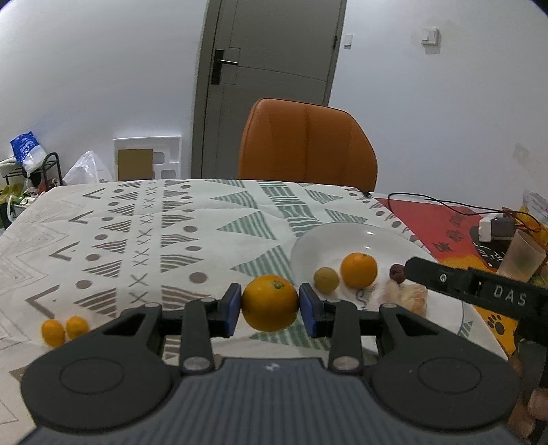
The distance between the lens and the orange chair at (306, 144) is 76.6 centimetres.
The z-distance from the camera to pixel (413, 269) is 15.5 centimetres.
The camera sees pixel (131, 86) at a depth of 120.6 centimetres.
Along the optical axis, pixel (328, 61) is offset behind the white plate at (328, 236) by 112.0 centimetres.
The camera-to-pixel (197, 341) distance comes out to 7.0 centimetres.
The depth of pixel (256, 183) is 49.0 centimetres.
